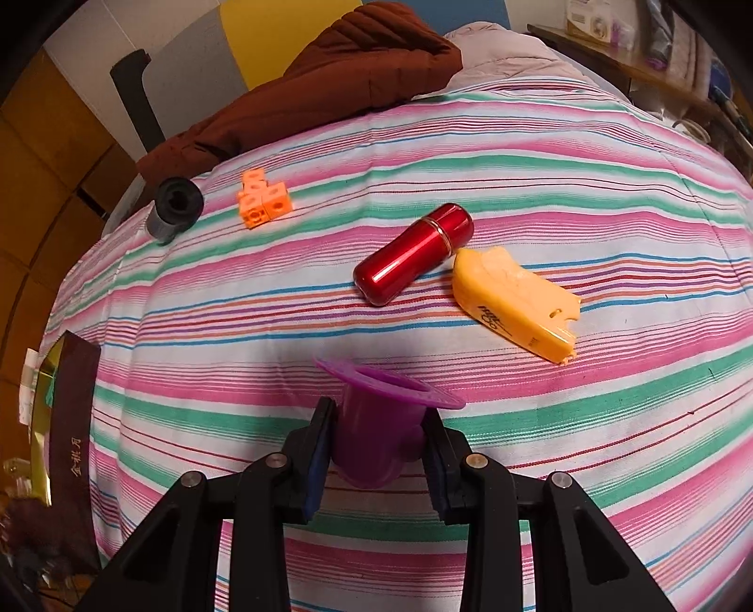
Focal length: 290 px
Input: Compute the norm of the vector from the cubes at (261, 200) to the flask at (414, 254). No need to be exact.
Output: Roughly 13 cm.
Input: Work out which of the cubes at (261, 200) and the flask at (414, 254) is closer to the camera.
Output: The flask sits closer.
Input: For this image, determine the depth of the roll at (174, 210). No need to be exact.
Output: The camera is 22 cm from the roll at (174, 210).
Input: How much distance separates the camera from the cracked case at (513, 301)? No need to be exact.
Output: That's 11 cm.
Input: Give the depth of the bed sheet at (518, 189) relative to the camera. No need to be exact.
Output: I'd estimate 17 cm.
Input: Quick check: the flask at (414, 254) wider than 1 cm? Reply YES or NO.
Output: YES.
